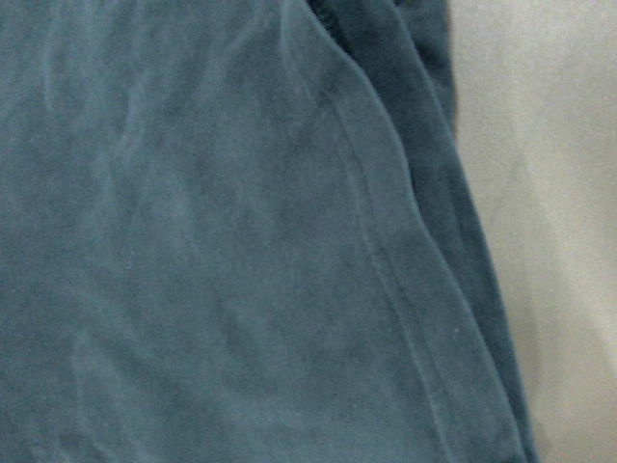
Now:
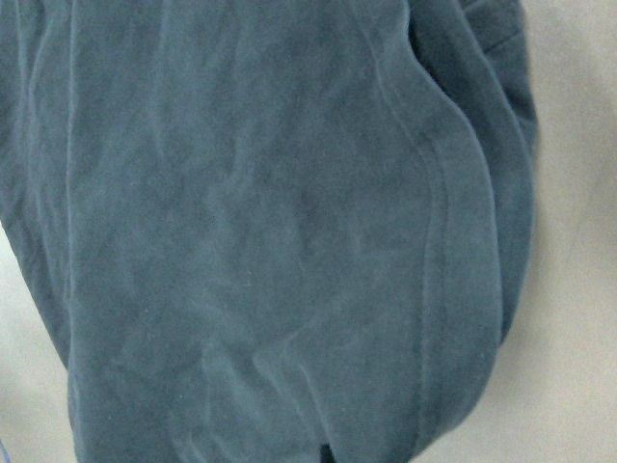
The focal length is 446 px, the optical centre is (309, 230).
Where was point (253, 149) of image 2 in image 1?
[147, 106]
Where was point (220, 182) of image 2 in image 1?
[109, 144]
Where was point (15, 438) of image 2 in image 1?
out of view
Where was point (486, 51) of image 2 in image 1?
[404, 2]
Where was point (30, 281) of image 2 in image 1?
out of view
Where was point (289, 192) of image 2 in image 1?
[182, 159]
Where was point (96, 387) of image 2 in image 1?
out of view
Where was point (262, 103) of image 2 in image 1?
[161, 53]
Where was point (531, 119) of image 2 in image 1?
[448, 84]
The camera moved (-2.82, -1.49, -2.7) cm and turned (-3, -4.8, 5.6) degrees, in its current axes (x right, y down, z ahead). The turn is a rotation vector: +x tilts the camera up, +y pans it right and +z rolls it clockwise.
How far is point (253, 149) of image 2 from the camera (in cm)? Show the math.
Match in image 1: (147, 106)
Lens distortion: small
Corrected for the turn = (147, 106) rotated by (3, 4.8, -5.6) degrees = (174, 99)
Shift in x = 174 − 253 = -79 px
Pixels from centre = 174 − 309 = -135 px
Depth = (focal length × move right − pixels from centre × move ahead) ÷ shift = (446 × (-2.82) − (-135) × (-2.7)) ÷ (-79) = (-1257.72 − 364.5) ÷ (-79) = -1622.22 ÷ (-79) = 20.5 cm
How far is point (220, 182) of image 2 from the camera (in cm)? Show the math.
Match in image 1: (109, 144)
Lens distortion: small
Corrected for the turn = (109, 144) rotated by (3, 4.8, -5.6) degrees = (142, 141)
Shift in x = 142 − 220 = -78 px
Pixels from centre = 142 − 309 = -167 px
Depth = (focal length × move right − pixels from centre × move ahead) ÷ shift = (446 × (-2.82) − (-167) × (-2.7)) ÷ (-78) = (-1257.72 − 450.9) ÷ (-78) = -1708.62 ÷ (-78) = 21.9 cm
